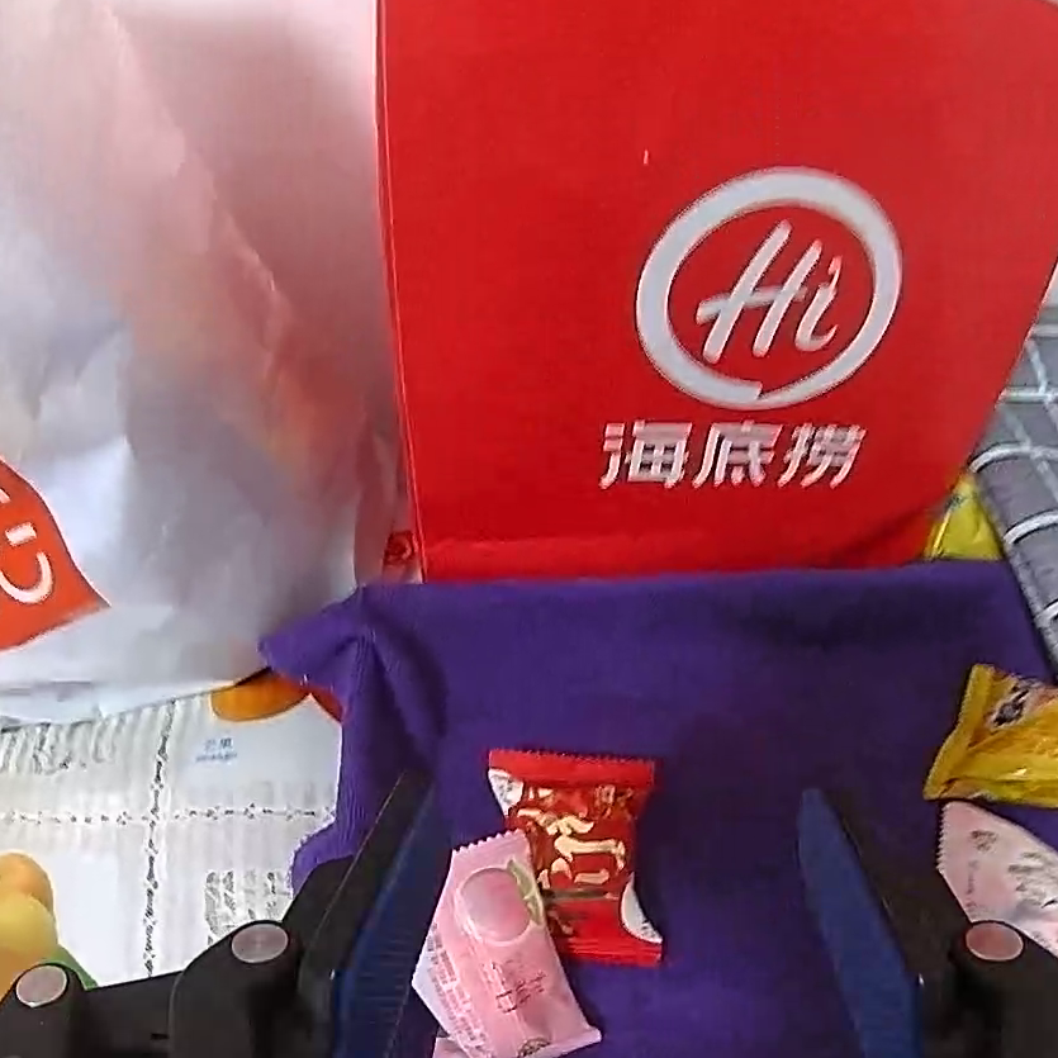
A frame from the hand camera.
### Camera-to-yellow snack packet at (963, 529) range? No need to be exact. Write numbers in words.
thirty-four centimetres

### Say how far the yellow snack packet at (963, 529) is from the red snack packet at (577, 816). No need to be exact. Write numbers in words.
twenty-two centimetres

